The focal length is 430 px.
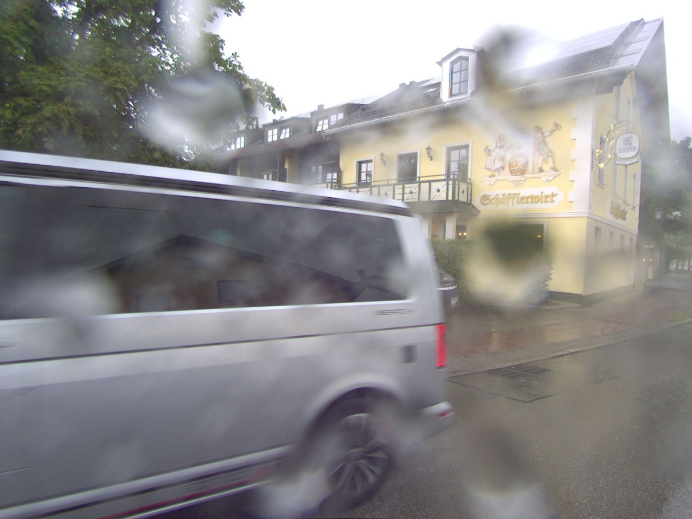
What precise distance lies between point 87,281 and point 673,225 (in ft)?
107

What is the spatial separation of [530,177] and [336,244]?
1375cm

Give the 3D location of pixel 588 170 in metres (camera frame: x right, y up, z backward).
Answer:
(7.77, 2.74, -13.65)

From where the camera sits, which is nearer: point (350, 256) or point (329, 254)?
point (329, 254)

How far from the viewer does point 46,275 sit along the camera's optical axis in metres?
1.88

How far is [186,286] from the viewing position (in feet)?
7.05

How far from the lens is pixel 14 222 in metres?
1.85

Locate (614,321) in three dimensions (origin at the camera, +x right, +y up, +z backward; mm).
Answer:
(6669, -1485, -10547)

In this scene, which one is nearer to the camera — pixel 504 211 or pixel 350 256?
pixel 350 256

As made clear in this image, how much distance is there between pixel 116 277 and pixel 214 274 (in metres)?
0.46

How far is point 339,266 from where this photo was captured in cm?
253

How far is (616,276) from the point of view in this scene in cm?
1903

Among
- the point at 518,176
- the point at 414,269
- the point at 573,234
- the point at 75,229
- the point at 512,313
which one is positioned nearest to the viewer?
the point at 75,229

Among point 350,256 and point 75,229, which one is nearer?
point 75,229

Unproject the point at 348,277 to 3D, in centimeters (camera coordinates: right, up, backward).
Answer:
(2, -11, -256)

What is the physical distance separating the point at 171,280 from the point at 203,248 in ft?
0.75

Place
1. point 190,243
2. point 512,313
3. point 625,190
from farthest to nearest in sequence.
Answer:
1. point 625,190
2. point 512,313
3. point 190,243

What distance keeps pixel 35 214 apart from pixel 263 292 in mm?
1106

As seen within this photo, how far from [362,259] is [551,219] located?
13.3m

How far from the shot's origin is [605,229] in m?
16.4

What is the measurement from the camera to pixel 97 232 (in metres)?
2.04

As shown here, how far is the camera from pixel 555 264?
1407 cm

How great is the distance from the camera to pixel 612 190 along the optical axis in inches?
672
